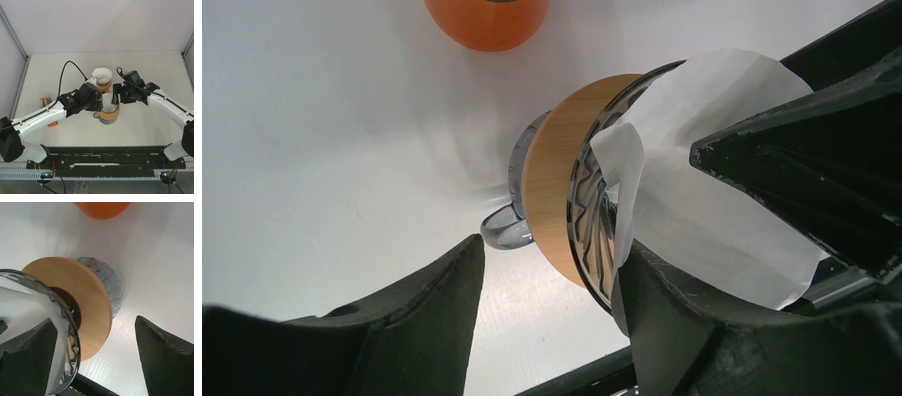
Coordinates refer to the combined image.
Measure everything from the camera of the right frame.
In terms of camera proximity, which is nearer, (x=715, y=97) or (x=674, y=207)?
(x=715, y=97)

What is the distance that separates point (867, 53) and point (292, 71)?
0.322 meters

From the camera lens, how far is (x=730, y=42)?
1.021ft

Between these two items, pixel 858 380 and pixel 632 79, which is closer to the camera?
pixel 858 380

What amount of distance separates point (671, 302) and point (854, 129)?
79 mm

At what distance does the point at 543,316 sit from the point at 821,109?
10.01 inches

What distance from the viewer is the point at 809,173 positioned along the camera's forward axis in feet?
0.390

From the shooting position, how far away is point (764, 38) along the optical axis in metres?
0.319

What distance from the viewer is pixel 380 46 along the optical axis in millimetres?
245

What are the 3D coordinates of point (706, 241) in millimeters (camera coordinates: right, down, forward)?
(65, 18, 151)

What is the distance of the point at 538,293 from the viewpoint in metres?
0.302

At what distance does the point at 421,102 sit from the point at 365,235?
0.107 metres

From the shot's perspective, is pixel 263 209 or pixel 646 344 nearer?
pixel 646 344

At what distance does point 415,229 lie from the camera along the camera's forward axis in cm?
27.0

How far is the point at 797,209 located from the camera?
12.8 centimetres

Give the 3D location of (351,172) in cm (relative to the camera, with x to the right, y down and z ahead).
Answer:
(-14.5, -1.9, 25.3)

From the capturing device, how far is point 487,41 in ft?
0.809
